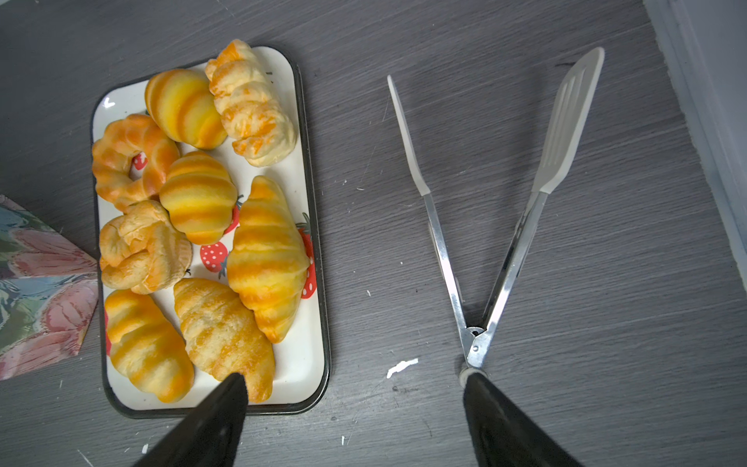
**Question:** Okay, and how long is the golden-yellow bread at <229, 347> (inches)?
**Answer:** 5.4 inches

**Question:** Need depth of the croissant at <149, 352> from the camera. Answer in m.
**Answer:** 0.266 metres

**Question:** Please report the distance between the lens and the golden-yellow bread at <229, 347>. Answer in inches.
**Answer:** 9.5 inches

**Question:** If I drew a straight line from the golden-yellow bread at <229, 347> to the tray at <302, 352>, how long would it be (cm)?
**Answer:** 6.8 centimetres

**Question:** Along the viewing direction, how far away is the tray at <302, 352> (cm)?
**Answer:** 26.6 centimetres

